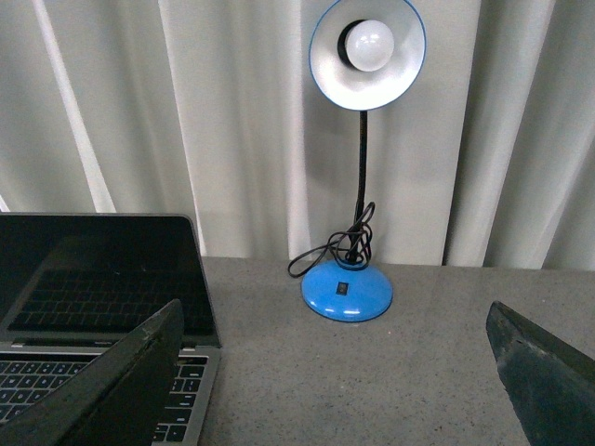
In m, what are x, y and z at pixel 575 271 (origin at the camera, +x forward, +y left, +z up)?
(0.610, -0.461, -0.073)

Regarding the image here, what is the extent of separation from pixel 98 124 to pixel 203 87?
0.551 feet

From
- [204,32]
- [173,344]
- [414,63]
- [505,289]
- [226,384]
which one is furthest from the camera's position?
[505,289]

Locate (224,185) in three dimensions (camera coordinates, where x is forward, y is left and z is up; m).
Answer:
(0.582, 0.116, 0.067)

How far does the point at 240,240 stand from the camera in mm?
639

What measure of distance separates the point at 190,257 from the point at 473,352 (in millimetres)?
365

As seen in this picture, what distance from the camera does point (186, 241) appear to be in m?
0.361

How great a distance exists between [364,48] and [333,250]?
1.042 feet

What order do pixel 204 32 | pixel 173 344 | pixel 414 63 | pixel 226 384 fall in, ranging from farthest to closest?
pixel 204 32, pixel 226 384, pixel 414 63, pixel 173 344

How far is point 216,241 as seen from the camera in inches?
25.22

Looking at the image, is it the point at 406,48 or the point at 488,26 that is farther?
the point at 488,26

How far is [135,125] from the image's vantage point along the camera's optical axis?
56.5 cm

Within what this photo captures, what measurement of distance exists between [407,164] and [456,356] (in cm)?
26.8

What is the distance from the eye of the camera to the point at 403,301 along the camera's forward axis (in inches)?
21.69

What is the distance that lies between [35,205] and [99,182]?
16.0 centimetres

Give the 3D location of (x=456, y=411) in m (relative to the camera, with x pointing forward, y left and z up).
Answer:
(0.396, -0.170, -0.198)

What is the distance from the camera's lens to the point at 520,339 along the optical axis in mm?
84

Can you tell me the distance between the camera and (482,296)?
0.558 metres

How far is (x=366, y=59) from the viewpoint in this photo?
0.375 m

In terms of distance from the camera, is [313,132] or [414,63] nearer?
[414,63]

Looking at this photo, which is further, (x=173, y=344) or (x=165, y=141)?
(x=165, y=141)

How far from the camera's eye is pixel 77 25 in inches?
18.46

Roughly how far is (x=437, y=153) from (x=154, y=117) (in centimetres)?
43.0
